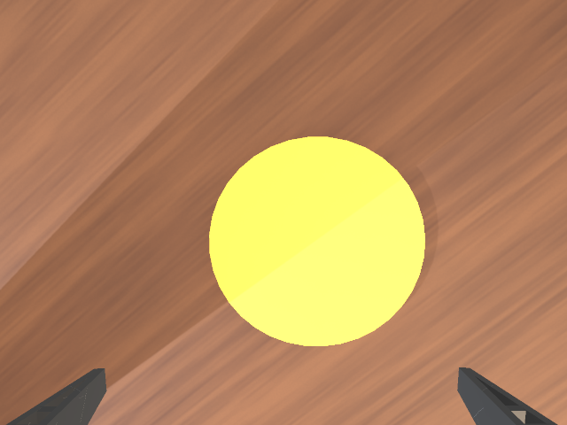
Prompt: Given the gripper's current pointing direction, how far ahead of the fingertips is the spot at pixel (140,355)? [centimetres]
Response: Approximately 9.4 centimetres

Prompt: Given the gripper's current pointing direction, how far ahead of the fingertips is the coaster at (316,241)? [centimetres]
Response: Approximately 8.7 centimetres

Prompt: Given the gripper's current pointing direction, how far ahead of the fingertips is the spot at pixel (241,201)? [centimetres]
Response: Approximately 8.9 centimetres

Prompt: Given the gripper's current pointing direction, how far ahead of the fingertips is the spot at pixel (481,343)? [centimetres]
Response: Approximately 8.8 centimetres

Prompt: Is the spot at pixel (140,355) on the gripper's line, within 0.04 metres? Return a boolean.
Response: False

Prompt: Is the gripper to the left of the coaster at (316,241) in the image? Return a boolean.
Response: True

